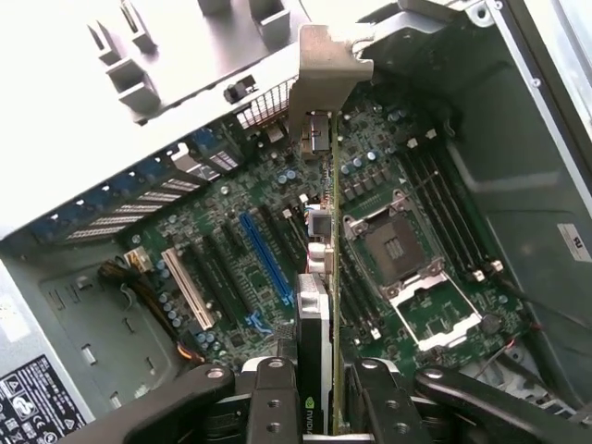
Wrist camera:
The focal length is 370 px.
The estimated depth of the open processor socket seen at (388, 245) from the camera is 36.1 centimetres.
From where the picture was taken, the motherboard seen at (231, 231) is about 35.5 centimetres away.
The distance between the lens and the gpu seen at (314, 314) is 13.0 centimetres.
